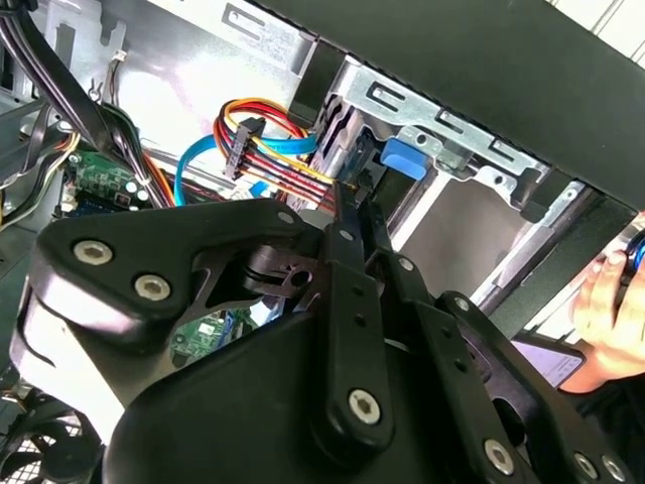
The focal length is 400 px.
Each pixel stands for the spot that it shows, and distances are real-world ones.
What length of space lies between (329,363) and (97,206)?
0.944ft

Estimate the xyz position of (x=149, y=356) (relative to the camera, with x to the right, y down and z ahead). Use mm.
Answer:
(-32, 22, 74)

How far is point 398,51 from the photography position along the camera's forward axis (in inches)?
4.46

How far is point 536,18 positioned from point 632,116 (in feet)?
0.155

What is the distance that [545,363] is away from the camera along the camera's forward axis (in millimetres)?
434

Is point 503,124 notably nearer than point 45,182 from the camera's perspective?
Yes

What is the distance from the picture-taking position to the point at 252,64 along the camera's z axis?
0.273 metres

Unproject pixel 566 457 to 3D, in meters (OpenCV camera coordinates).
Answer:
(0.050, 0.045, 0.080)

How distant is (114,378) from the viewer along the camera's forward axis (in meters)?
0.068

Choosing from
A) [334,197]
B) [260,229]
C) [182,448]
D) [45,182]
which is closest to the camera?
[182,448]

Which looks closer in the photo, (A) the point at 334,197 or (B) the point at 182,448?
(B) the point at 182,448

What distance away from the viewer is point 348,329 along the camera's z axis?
0.269 feet

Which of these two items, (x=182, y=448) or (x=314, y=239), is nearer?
(x=182, y=448)

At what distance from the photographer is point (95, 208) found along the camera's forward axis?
297 millimetres

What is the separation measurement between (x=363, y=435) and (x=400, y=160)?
101 mm

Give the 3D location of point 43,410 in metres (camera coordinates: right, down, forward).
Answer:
(-0.239, 0.148, 0.339)

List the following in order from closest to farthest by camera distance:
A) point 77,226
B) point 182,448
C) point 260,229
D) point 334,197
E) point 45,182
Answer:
1. point 182,448
2. point 77,226
3. point 260,229
4. point 334,197
5. point 45,182

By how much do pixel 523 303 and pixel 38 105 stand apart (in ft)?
0.868

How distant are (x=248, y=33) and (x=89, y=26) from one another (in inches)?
5.77

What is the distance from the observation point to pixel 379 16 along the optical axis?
0.356ft

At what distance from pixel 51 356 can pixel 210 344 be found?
33.2 cm

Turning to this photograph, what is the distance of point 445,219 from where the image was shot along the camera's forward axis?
255mm

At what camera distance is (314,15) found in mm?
108
